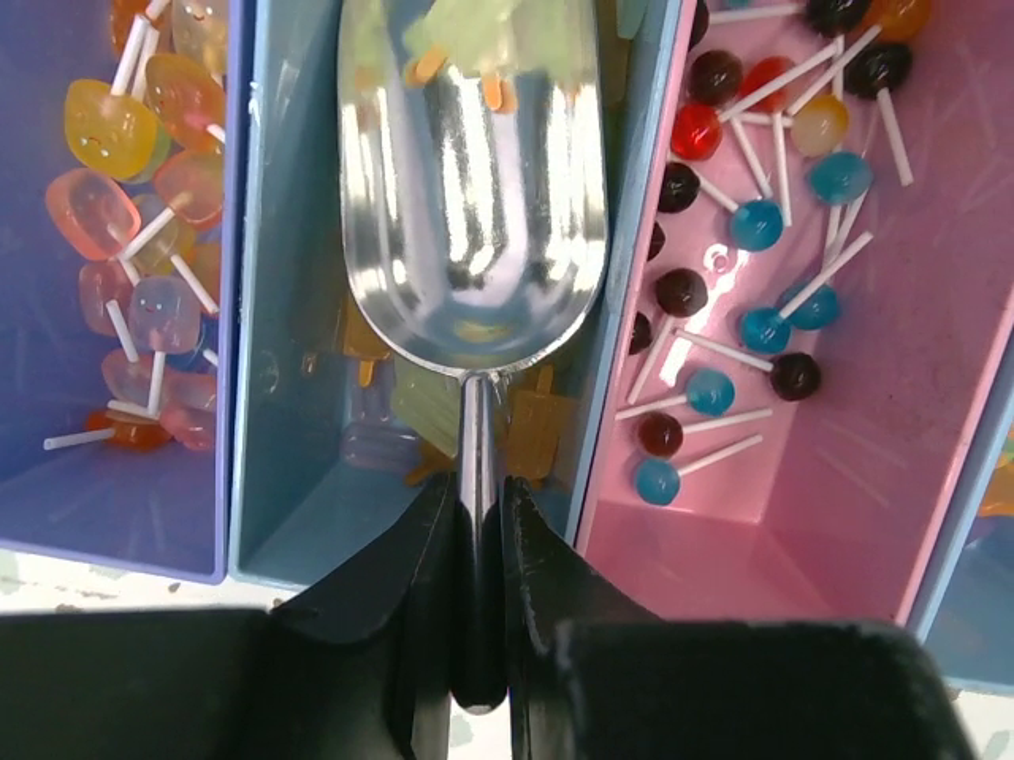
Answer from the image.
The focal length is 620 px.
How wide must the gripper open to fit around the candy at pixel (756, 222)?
1.4 cm
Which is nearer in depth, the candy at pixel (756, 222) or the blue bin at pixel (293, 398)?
the blue bin
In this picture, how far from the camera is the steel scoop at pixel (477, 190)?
13.3 cm
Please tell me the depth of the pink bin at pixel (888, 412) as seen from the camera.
14.8 cm
